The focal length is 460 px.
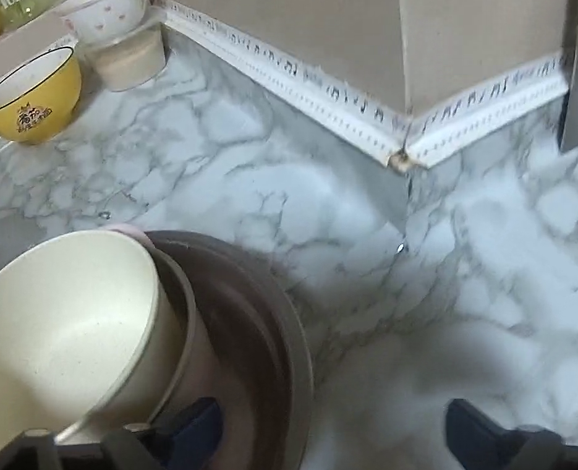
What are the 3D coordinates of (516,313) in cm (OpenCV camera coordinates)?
(12.3, 4.1, 22.5)

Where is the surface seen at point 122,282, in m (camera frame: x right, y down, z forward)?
(-0.072, 0.019, 0.188)

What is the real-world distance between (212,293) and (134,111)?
32.7 cm

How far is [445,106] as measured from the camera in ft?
0.791

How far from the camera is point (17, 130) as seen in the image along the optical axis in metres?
0.434

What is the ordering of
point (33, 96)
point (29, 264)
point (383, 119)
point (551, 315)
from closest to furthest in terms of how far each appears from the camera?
point (29, 264) < point (551, 315) < point (383, 119) < point (33, 96)

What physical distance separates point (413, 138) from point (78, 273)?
18.3 centimetres

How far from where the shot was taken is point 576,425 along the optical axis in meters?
0.177

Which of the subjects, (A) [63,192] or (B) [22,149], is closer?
(A) [63,192]

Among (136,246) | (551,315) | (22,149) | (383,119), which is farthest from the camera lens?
(22,149)

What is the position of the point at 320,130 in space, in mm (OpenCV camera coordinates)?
(20, -69, 299)

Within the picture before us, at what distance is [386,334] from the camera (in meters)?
0.234

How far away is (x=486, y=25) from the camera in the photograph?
21.9cm

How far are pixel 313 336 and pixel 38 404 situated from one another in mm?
148

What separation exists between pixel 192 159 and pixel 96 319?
0.655 ft

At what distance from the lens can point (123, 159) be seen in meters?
0.405

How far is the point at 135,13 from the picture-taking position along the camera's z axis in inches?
17.85

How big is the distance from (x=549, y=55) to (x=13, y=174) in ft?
1.712

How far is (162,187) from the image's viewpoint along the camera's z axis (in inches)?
14.17

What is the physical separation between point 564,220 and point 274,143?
0.224 m

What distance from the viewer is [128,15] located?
0.446 meters

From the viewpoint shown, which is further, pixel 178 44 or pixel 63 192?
pixel 178 44

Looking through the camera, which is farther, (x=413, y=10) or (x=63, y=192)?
(x=63, y=192)
